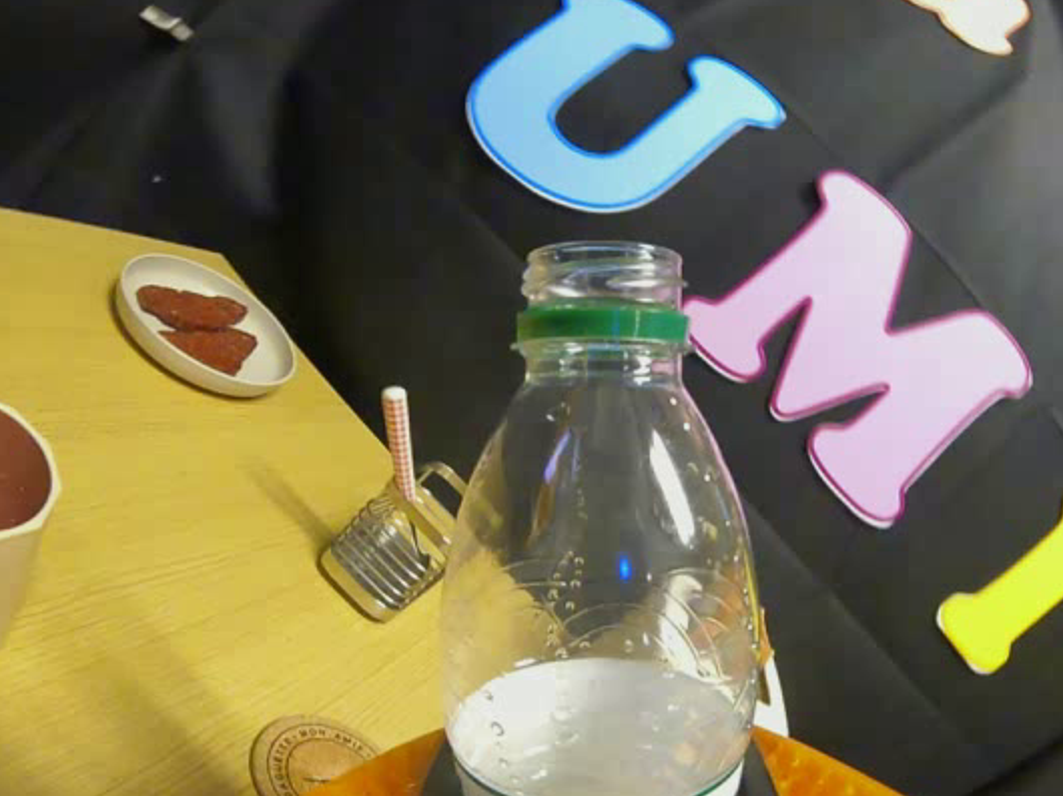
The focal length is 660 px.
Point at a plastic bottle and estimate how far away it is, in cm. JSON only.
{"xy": [600, 582], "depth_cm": 10.0}
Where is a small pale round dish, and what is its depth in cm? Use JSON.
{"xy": [163, 271], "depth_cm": 54.9}
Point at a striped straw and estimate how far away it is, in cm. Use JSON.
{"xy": [396, 395], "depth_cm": 36.8}
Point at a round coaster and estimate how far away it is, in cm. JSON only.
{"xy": [307, 746], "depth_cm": 29.8}
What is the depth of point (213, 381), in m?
0.499
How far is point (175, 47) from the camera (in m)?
0.605
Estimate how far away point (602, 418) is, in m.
0.104
